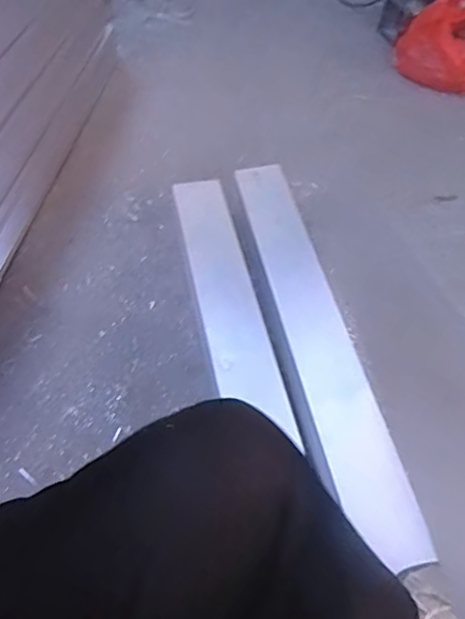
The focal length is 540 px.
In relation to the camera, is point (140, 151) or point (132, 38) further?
point (132, 38)

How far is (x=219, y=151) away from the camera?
1.287 m

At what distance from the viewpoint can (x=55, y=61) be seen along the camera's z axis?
1.141 meters

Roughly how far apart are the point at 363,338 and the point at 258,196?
35.9 cm

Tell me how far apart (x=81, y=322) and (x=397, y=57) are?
3.852 feet

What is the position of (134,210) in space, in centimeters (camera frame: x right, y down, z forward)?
(-21.5, -22.0, 116.0)

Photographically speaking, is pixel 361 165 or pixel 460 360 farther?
pixel 361 165

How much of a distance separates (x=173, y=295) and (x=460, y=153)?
0.821 metres

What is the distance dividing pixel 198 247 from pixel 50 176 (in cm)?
42.9

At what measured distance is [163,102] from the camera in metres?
1.379

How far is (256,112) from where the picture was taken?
1.377 m

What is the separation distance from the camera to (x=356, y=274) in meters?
1.117

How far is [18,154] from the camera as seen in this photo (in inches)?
41.62

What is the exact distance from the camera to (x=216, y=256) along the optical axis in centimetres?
96.3

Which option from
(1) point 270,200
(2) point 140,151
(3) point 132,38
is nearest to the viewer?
(1) point 270,200

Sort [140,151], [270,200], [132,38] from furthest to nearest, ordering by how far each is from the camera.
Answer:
[132,38], [140,151], [270,200]

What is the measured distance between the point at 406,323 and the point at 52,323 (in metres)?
0.694

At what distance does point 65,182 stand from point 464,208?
915mm

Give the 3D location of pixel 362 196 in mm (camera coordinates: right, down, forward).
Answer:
(297, -261, 1234)

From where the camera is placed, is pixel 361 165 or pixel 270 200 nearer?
pixel 270 200

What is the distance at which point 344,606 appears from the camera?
0.423m

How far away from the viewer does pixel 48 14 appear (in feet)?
3.558

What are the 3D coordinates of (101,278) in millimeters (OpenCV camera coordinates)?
(-262, -62, 1061)
